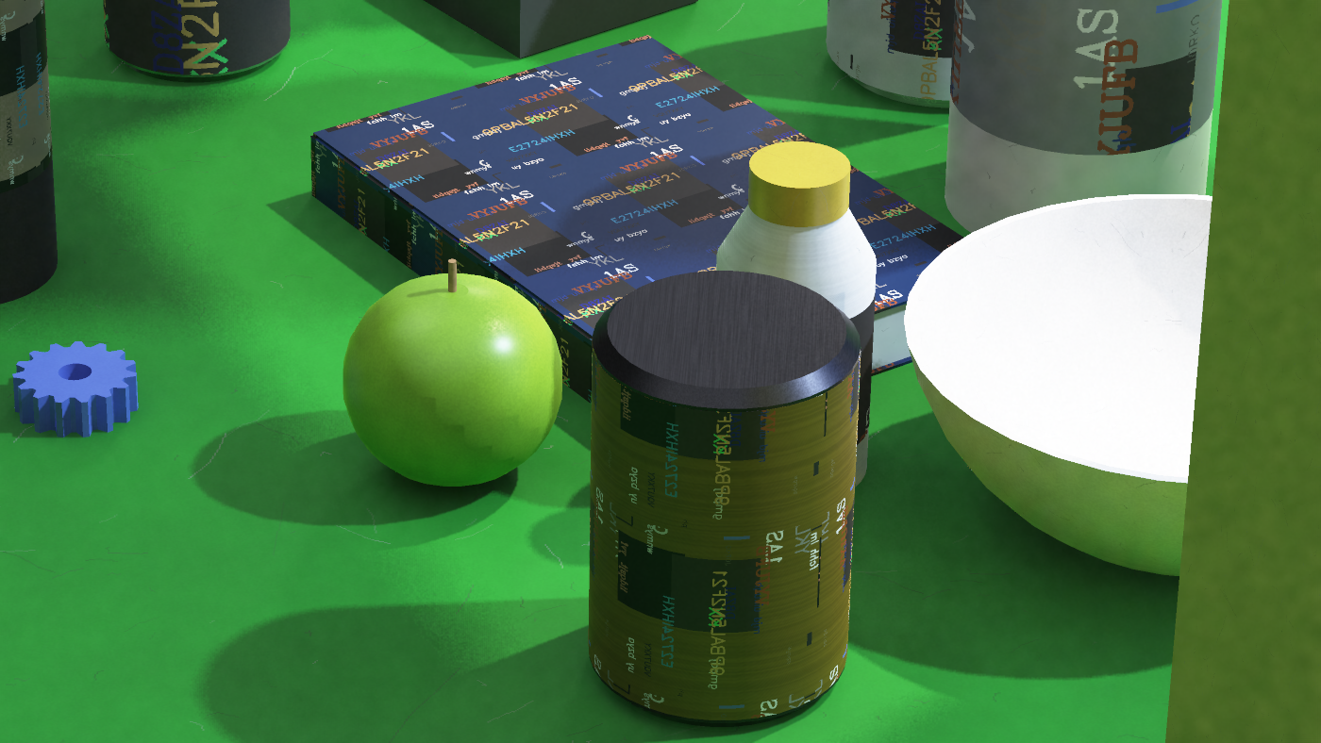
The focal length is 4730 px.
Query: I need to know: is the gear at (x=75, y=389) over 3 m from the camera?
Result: no
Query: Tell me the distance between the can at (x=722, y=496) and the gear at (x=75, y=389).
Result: Roughly 0.26 m in a straight line.
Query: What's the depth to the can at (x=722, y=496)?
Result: 1.28 m from the camera.
